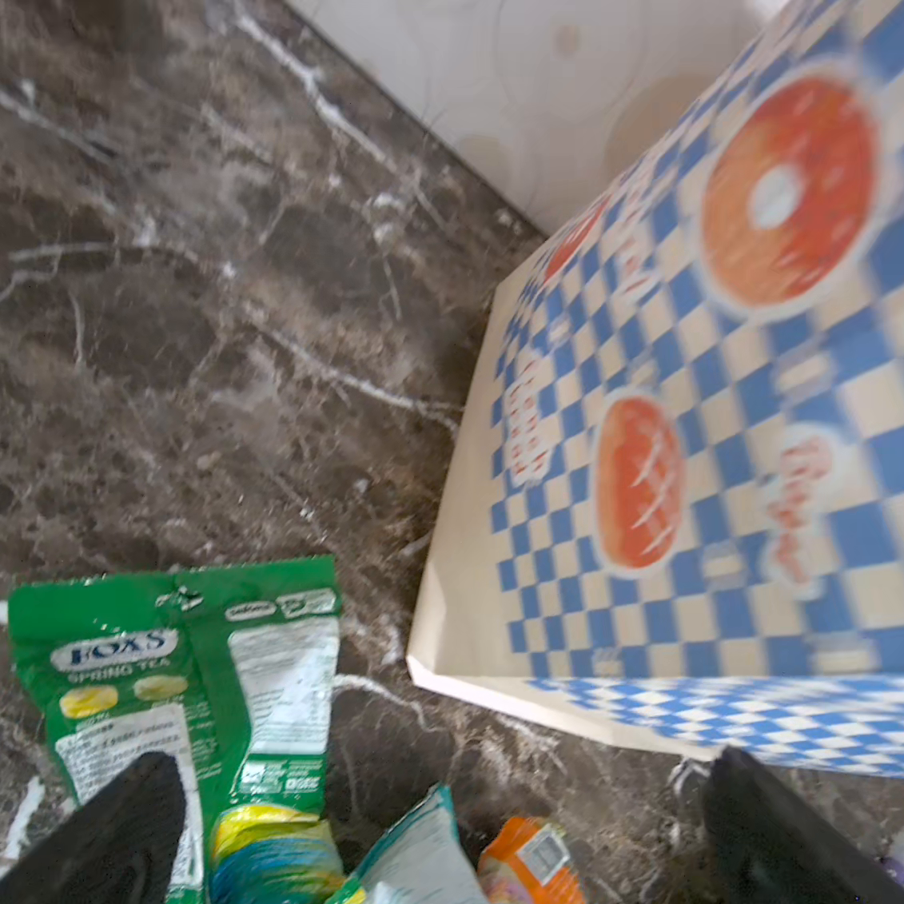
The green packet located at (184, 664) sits 6.1 inches from the gripper's fingertips.
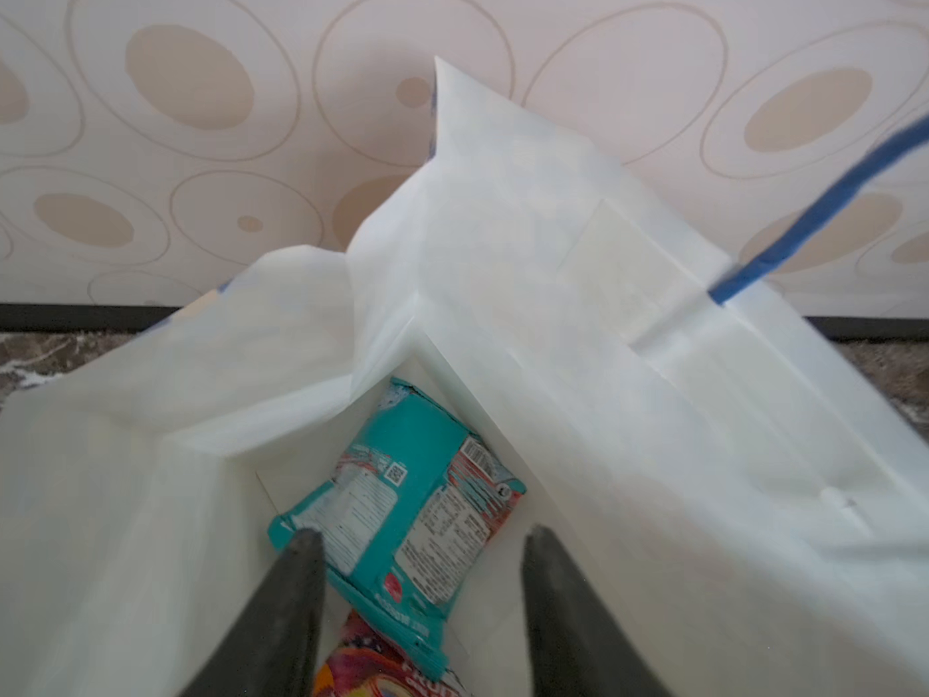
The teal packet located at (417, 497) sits 7.7 inches from the gripper's fingertips.
